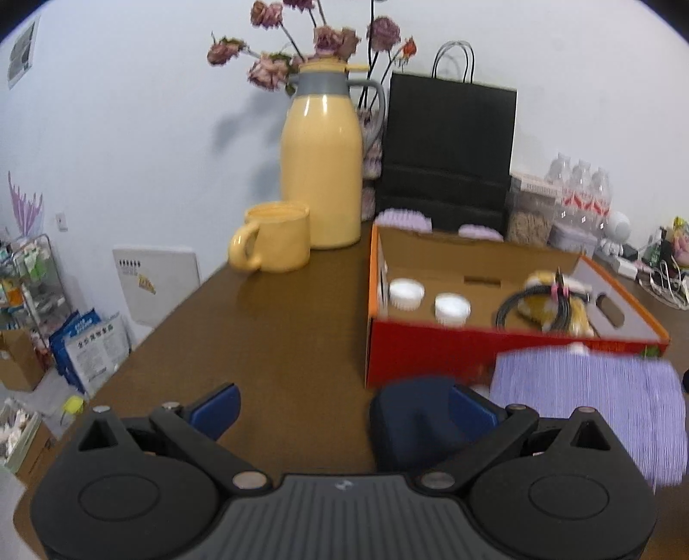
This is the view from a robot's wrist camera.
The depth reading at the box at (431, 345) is 22.4 centimetres.
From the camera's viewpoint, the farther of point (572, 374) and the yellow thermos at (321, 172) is the yellow thermos at (321, 172).
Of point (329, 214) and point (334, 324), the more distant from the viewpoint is point (329, 214).
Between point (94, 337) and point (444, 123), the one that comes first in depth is point (444, 123).
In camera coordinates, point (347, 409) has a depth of 24.2 centimetres.
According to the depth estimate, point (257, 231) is 40.7 centimetres from the camera.
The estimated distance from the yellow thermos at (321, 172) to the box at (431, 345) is 34.6 centimetres.
